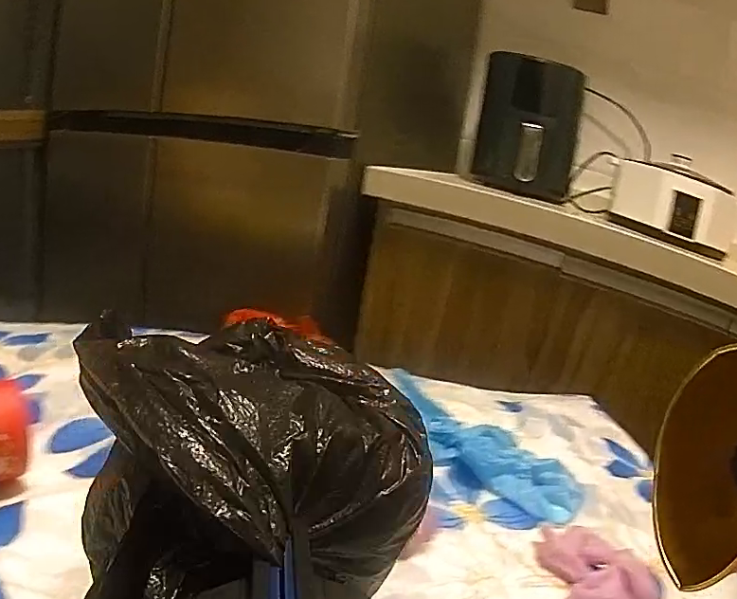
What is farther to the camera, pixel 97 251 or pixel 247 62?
pixel 97 251

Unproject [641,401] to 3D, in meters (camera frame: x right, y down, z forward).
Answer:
(0.442, 0.144, 0.857)

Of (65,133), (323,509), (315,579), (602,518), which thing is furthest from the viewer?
(65,133)

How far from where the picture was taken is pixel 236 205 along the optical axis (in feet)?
3.083

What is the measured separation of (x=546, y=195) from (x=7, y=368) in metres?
1.040

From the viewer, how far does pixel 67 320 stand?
1173mm

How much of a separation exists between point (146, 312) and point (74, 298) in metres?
0.223

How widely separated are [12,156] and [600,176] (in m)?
1.303

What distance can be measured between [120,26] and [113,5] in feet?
0.187

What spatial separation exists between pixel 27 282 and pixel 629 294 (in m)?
1.279

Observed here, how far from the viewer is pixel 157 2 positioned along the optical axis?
3.028 feet

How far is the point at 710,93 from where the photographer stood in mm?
1178

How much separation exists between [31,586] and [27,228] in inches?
48.94

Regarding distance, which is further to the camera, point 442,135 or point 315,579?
point 442,135

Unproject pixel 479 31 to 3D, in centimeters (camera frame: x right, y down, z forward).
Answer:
(29.9, -68.7, 137.2)

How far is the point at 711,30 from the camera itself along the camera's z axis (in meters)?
1.145

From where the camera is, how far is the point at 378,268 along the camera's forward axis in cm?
100.7

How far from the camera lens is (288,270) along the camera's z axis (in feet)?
3.048

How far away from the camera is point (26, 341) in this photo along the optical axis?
0.450m

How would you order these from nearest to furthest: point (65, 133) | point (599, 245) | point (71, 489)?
point (71, 489) → point (599, 245) → point (65, 133)

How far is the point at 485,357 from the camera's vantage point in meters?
0.958

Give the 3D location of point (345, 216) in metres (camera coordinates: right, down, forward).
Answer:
(-0.035, -0.134, 0.940)

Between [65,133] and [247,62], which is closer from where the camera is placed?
[247,62]
